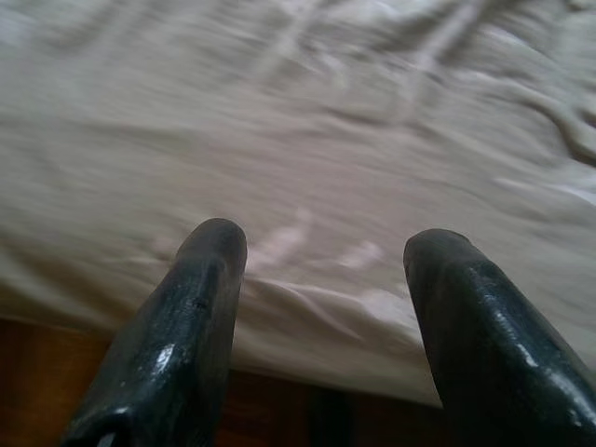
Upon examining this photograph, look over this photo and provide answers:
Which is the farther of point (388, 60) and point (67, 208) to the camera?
point (388, 60)

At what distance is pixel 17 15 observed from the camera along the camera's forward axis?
0.998 ft

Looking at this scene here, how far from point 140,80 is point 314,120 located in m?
0.145

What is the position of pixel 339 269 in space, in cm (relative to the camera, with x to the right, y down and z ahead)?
(2.5, 3.1, 27.1)

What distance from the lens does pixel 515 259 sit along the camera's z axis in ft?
0.912

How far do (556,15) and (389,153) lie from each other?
0.235 m

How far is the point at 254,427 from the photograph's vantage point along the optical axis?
88.9 centimetres

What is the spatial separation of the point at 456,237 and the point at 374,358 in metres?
0.204

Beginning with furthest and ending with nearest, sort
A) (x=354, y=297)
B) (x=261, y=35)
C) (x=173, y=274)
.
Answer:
(x=261, y=35) → (x=354, y=297) → (x=173, y=274)

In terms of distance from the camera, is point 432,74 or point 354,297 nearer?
point 354,297

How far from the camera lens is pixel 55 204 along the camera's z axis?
27.1 centimetres

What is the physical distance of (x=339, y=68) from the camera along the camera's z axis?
31.4 cm

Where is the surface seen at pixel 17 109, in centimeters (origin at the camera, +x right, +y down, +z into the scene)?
(-22.4, -9.1, 28.5)

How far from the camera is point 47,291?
0.903ft

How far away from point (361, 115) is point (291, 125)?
0.192 feet

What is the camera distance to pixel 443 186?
0.964 ft

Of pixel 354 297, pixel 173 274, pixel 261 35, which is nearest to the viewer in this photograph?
pixel 173 274

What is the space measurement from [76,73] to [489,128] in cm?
34.1

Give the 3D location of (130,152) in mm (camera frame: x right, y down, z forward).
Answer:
(-133, -56, 283)

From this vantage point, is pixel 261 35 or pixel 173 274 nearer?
pixel 173 274

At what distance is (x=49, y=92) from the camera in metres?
0.290

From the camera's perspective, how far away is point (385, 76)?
0.316 meters

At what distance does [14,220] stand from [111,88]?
12.3cm
